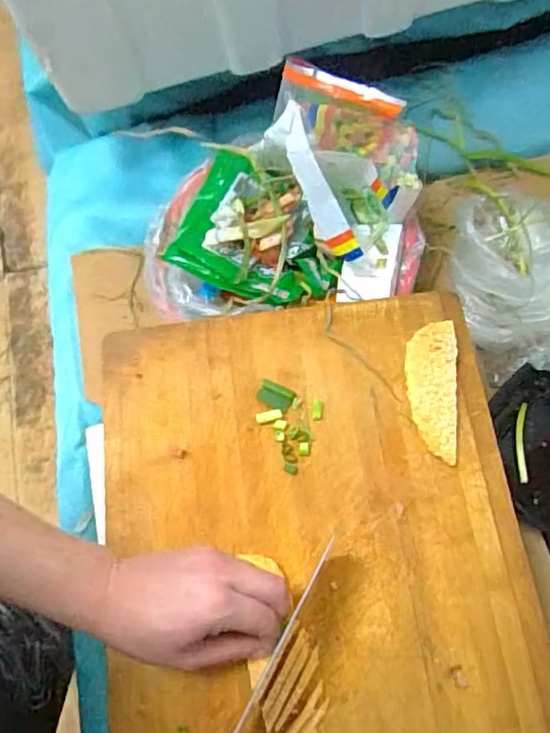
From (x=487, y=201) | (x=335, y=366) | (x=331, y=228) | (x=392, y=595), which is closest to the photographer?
(x=392, y=595)

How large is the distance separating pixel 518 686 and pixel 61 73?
0.736m

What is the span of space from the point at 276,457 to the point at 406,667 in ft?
0.644

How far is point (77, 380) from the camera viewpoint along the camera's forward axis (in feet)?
2.379

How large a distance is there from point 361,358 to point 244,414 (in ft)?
0.389

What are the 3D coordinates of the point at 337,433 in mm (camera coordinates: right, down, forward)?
(56, 59, 523)

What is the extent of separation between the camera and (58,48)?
65.0 centimetres

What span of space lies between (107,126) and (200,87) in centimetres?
15.8

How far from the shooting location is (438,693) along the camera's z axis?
1.424 feet

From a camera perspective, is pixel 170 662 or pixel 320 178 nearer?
pixel 170 662

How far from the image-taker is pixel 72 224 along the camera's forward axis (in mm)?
808

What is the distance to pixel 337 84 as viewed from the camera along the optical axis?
0.614m

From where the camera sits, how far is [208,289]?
0.678m

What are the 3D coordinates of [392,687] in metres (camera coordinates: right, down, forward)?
(0.089, 0.245, 0.440)

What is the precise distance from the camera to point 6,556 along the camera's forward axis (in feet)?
1.212

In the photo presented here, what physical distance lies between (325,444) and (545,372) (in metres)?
0.298

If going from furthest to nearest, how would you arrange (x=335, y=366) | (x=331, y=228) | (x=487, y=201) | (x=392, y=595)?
(x=487, y=201) → (x=331, y=228) → (x=335, y=366) → (x=392, y=595)

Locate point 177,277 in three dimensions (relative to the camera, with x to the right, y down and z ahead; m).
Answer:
(-0.106, -0.098, 0.675)

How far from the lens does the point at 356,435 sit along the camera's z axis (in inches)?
20.50

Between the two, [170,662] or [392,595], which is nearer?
[170,662]

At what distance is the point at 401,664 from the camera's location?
0.446 meters

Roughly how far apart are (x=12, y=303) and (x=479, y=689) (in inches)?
62.05

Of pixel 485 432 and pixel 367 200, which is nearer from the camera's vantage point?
pixel 485 432
